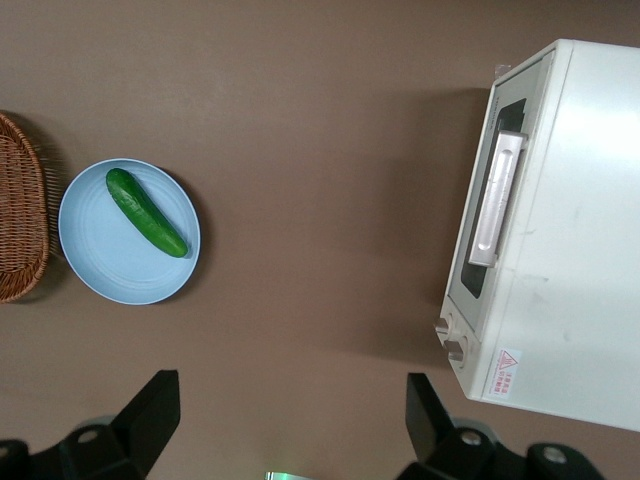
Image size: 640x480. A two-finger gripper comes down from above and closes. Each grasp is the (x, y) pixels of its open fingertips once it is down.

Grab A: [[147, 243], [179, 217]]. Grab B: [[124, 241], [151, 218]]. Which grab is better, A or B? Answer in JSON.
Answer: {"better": "A", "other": "too_narrow"}

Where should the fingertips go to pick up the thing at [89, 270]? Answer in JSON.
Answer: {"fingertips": [[134, 233], [177, 207]]}

